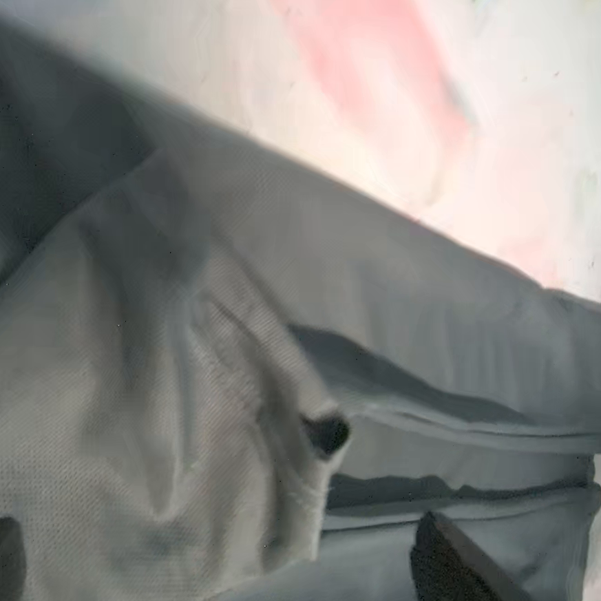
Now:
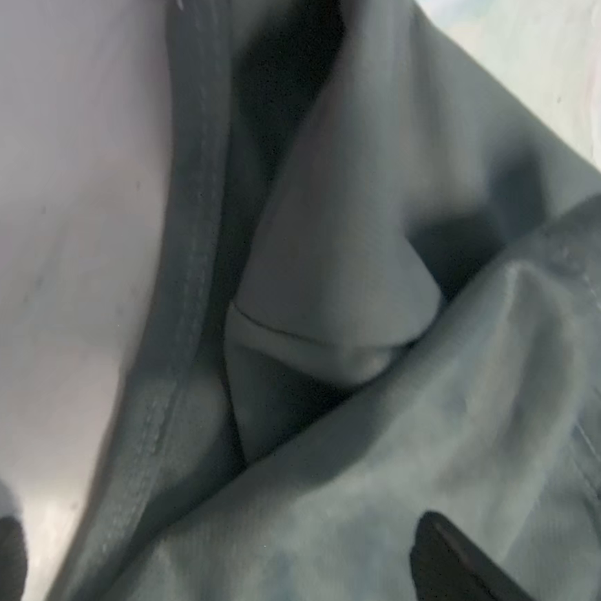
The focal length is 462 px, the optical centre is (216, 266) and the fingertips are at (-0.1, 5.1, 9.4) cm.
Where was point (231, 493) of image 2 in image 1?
out of view
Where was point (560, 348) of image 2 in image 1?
[134, 290]
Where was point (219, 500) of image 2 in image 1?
out of view
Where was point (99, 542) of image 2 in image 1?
out of view
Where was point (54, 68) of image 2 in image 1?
out of view
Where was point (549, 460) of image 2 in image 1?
[172, 393]
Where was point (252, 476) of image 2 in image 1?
out of view
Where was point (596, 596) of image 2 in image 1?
[266, 507]
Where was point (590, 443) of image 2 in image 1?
[238, 371]
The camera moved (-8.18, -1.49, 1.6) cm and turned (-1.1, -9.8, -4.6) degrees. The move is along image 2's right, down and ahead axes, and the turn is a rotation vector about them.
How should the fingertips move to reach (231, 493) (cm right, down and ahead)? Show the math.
Match in image 1: out of view, so can't triangulate
Depth ≈ 10.6 cm
Right of the camera ≈ 0.4 cm
Down from the camera ≈ 4.8 cm
Offset = (right, down, depth) − fingertips = (0.4, 4.8, 10.6) − (-0.1, 5.1, 9.4) = (0.5, -0.3, 1.2) cm
Is that point where the fingertips would close? maybe
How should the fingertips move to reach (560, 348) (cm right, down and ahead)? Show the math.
Match in image 1: (134, 290)
Lens distortion: small
With the camera's turn undone = (134, 290) rotated by (1.1, 9.8, 4.6) degrees = (213, 277)
Parallax in x = 213 − 560 = -347 px
Pixels from centre = 213 − 216 = -3 px
Depth = (focal length × move right − pixels from centre × move ahead) / parallax = (462 × (-8.18) − (-3) × 1.6) / (-347) = (-3779.16 − (-4.8)) / (-347) = -3774.36 / (-347) = 10.9 cm
Right of the camera = (x − centre x) × depth / focal length = (560 − 216) × 10.9 / 462 = 8.1 cm
Down from the camera = (y − centre y) × depth / focal length = (348 − 266) × 10.9 / 462 = 1.9 cm
Offset = (right, down, depth) − fingertips = (8.1, 1.9, 10.9) − (-0.1, 5.1, 9.4) = (8.2, -3.2, 1.5) cm
Is that point where the fingertips would close? no
